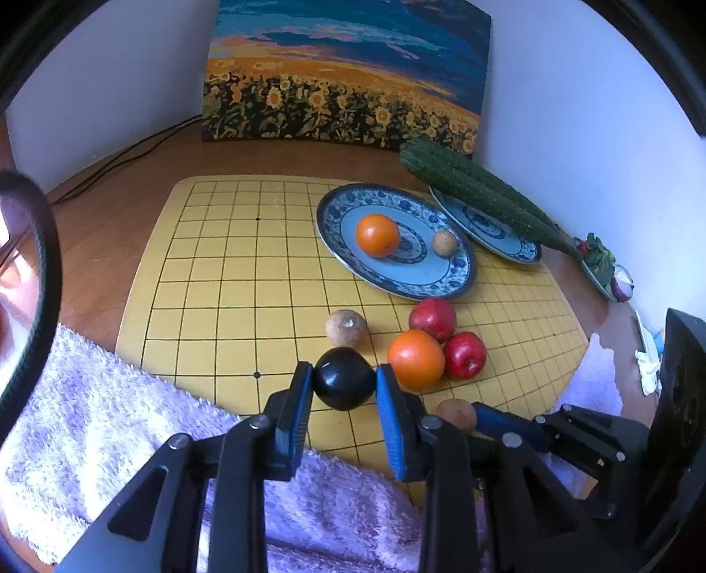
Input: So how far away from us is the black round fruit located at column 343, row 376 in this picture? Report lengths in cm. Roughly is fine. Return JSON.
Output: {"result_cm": 11}
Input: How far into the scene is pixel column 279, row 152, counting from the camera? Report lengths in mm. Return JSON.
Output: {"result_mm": 310}
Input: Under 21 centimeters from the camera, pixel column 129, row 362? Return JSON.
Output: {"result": true}
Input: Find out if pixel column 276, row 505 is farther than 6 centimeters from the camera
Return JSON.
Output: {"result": true}
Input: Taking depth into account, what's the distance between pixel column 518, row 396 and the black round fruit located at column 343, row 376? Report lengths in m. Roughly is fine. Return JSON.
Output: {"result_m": 0.15}
